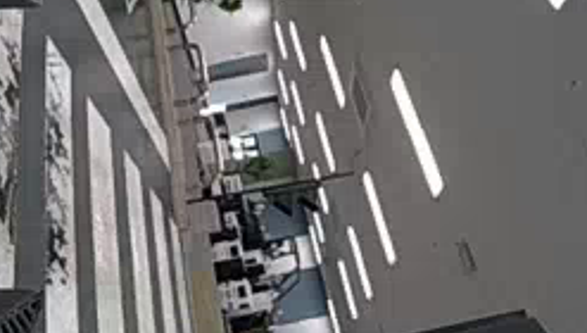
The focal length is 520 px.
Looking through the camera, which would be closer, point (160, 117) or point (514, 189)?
point (514, 189)

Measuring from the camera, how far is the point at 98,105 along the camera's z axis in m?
4.068

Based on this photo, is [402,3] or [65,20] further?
[402,3]

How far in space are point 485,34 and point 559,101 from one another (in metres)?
0.818

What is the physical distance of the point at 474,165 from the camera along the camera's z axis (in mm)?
4014

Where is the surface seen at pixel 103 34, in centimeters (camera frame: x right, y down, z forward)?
(-183.6, -127.4, 473.7)

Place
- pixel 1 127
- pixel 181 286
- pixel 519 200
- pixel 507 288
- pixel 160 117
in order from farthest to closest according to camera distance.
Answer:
pixel 160 117, pixel 181 286, pixel 507 288, pixel 519 200, pixel 1 127

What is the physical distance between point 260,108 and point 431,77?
4.722 meters

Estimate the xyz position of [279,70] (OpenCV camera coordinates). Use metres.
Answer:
(-0.272, -1.643, 8.755)

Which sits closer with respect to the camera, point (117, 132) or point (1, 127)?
point (1, 127)

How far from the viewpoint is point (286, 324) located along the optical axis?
11.410 m

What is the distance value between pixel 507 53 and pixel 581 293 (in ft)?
4.656

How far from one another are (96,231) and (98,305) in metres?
0.507

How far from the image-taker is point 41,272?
2.474 metres

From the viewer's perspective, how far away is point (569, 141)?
2.862 metres

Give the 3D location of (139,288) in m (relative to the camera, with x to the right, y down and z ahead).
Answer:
(-1.305, 1.027, 4.246)

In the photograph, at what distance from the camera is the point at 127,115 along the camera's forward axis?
16.718 ft

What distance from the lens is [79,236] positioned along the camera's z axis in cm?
309.9

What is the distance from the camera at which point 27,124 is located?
102.56 inches

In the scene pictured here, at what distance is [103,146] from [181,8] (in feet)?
16.794

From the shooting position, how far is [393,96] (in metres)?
5.496

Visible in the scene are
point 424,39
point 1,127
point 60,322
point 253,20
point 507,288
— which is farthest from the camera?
point 253,20

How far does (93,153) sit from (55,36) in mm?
893
